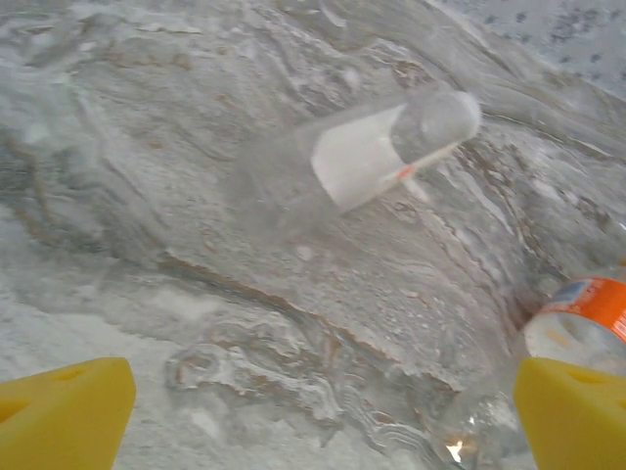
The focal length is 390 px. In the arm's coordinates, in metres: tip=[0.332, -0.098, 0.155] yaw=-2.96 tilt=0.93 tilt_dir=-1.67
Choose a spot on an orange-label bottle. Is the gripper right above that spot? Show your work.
Orange-label bottle: pixel (587, 318)
Where the gripper would land: (233, 397)
Offset right in the image ~ 0.210 m
Offset up in the image ~ 0.047 m
Image right, in the arm's axes = (cos(yaw), sin(yaw)) = (cos(-2.96), sin(-2.96)) = (-0.984, -0.181)
Image up, in the arm's axes = (-sin(yaw), cos(yaw)) = (0.181, -0.984)
Move = offset right * image right + offset up * image up = 0.210 * (-0.984, -0.181) + 0.047 * (0.181, -0.984) = (-0.198, -0.084) m
New position = tip + move = (0.332, -0.098) + (-0.198, -0.084) = (0.134, -0.182) m
Distance to move = sqrt((-0.198)**2 + (-0.084)**2) = 0.215 m
Lined up (within 0.02 m)? 0.215 >= 0.02, so no
